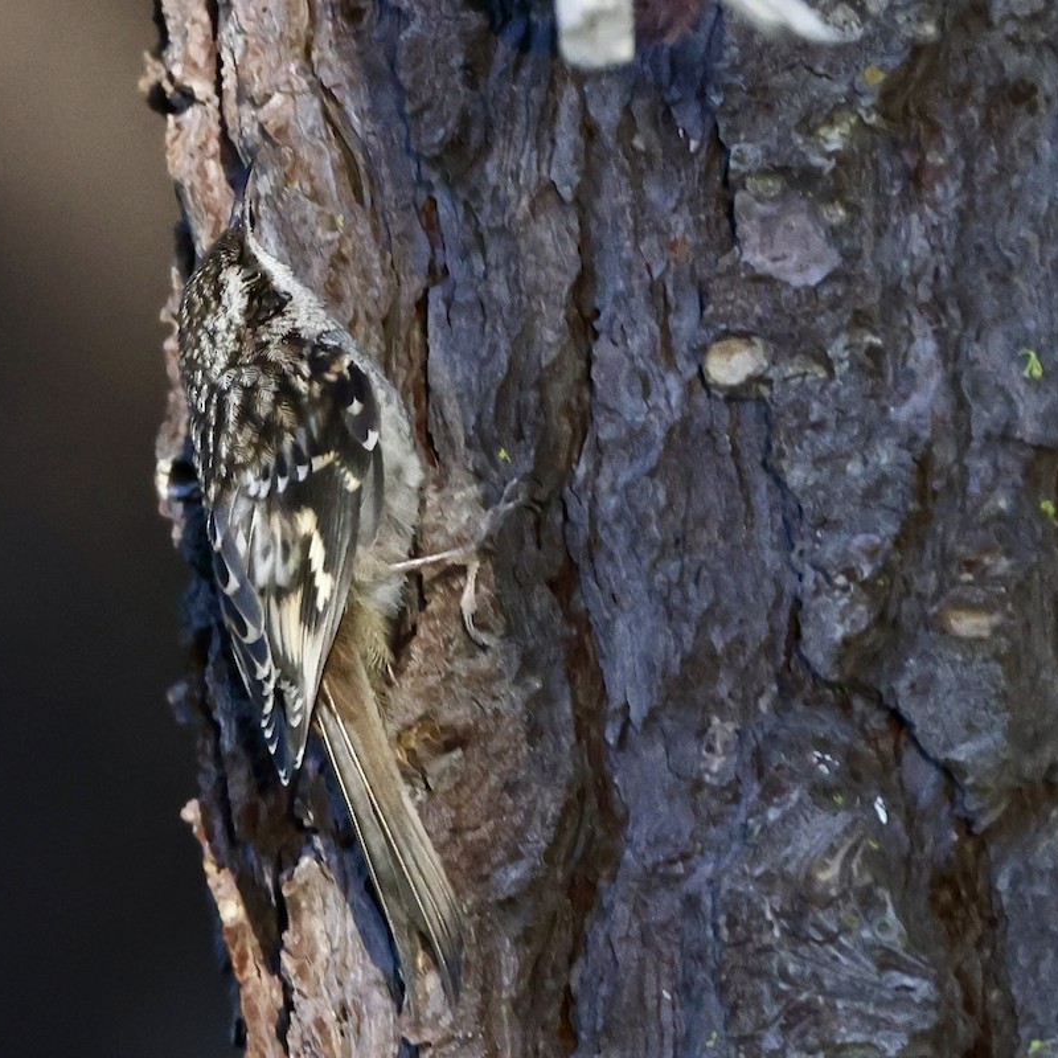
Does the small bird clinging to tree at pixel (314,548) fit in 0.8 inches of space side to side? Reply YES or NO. NO
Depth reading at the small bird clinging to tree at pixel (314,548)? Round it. 11 inches.
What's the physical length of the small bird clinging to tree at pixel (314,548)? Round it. around 5 inches
